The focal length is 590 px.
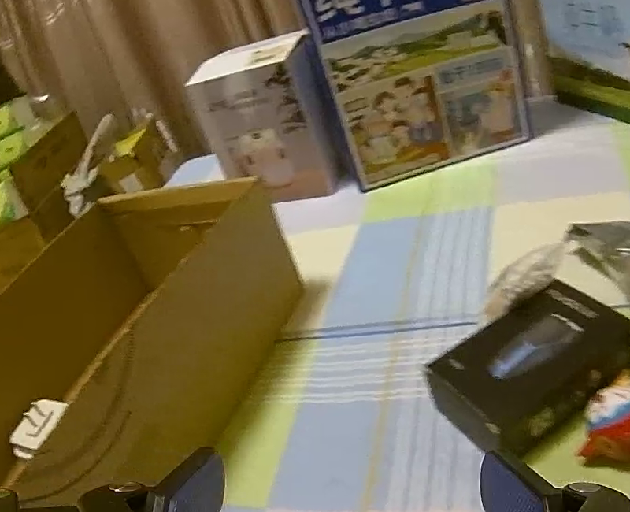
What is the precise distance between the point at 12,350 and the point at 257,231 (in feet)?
0.839

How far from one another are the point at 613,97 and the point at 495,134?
0.163m

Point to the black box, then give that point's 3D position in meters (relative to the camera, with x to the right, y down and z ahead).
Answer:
(535, 365), at (0.136, 0.066, 0.341)

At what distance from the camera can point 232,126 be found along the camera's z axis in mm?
682

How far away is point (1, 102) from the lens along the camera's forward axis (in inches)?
71.80

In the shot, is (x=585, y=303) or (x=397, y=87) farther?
(x=397, y=87)

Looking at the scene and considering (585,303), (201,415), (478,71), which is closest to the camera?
(585,303)

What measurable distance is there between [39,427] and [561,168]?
1.932ft

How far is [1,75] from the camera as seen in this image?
72.06 inches

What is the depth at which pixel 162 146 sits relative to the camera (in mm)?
1355

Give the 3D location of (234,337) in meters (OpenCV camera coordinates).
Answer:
(-0.064, 0.064, 0.458)

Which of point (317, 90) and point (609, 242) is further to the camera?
point (317, 90)

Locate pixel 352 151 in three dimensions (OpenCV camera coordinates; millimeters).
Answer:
(41, -118, 657)

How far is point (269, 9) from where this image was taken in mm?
1548

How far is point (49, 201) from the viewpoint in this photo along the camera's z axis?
4.239 feet

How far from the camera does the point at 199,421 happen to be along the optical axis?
16.45 inches

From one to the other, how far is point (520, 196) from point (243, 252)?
0.297 metres

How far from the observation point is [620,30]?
1.896ft
